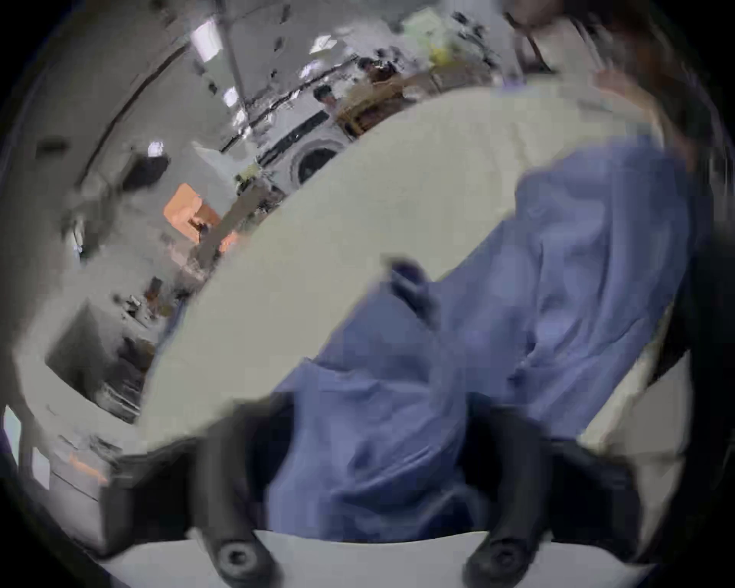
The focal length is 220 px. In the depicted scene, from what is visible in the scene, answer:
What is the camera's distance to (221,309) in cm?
43.5

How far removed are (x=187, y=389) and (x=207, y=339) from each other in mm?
120

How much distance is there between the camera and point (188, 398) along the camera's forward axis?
0.948 feet

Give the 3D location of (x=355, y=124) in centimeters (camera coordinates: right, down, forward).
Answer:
(-9.3, -122.3, 125.3)

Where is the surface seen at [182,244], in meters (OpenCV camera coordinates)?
(-5.255, -1.424, 4.593)

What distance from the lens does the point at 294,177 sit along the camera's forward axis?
1265 mm

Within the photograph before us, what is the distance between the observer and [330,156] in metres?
1.31

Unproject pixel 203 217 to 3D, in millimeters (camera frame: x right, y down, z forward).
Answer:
(-4533, -2134, 4640)

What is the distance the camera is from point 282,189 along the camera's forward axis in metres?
1.27

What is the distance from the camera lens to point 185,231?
177.23 inches

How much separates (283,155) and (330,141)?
33.2cm

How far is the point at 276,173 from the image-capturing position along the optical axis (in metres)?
1.19

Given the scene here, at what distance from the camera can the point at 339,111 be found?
1.12 m

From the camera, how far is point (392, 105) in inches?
58.63
